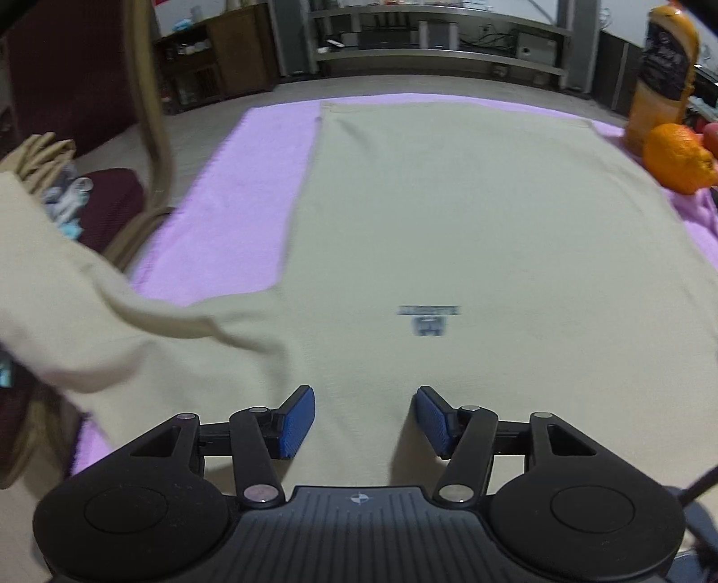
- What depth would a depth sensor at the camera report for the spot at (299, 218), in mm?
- ~251 mm
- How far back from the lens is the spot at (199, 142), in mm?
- ~1351 mm
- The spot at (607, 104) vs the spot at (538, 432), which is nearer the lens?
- The spot at (538, 432)
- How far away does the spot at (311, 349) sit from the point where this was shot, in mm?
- ~179 mm
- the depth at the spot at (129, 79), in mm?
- ~238 mm
